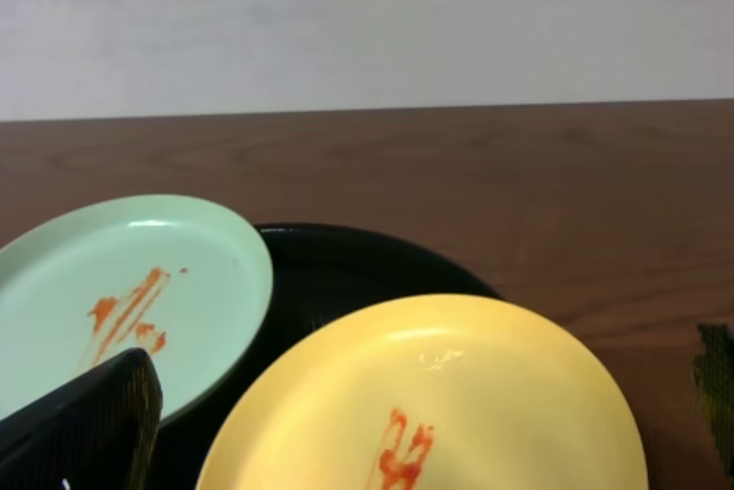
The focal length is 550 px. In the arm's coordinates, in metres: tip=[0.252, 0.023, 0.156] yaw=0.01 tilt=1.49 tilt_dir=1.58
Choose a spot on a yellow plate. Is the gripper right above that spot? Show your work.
Yellow plate: pixel (417, 406)
Where the gripper would land: below the image
Offset right in the image: about -0.008 m
Offset up in the image: about 0.113 m
Image right, in the arm's axes = (cos(yaw), sin(yaw)) = (cos(0.01), sin(0.01)) = (1.000, 0.010)
Image up, in the arm's axes = (-sin(yaw), cos(yaw)) = (-0.010, 1.000)
Move = offset right * image right + offset up * image up = -0.008 * (1.000, 0.010) + 0.113 * (-0.010, 1.000) = (-0.009, 0.113) m
New position = tip + move = (0.252, 0.023) + (-0.009, 0.113) = (0.243, 0.136) m
Distance to move = sqrt((-0.009)^2 + 0.113^2) = 0.113 m
Lined up (within 0.02 m)? 0.113 >= 0.02, so no
